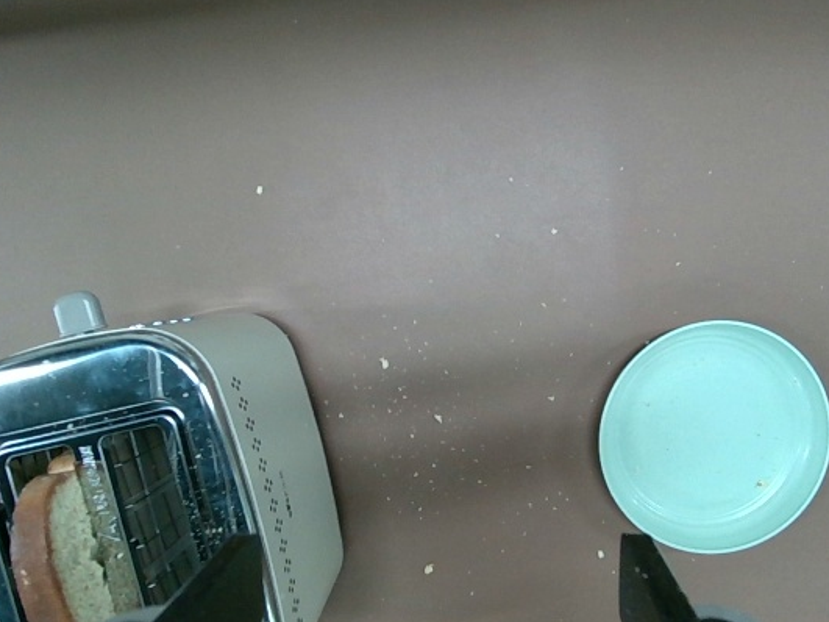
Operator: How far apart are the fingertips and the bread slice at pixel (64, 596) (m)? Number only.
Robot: 0.254
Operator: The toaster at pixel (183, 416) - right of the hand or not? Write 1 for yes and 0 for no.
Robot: 0
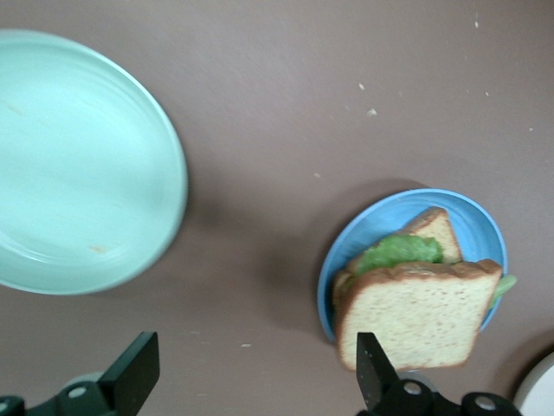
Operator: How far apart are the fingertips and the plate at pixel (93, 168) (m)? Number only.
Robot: 0.207
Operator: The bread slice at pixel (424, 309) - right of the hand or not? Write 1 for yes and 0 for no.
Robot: 1
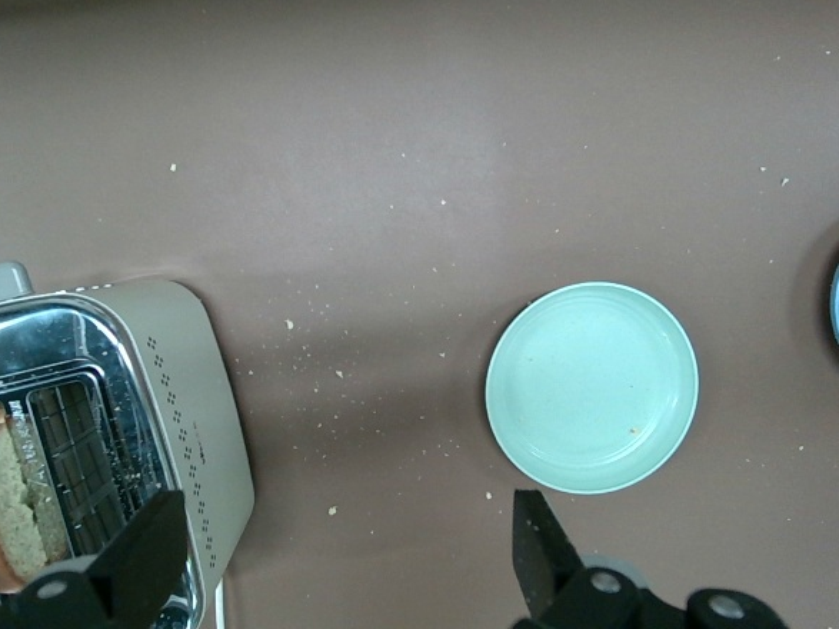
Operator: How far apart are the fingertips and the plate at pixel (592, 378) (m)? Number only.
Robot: 0.416
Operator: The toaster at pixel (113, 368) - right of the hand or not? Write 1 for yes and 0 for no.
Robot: 0
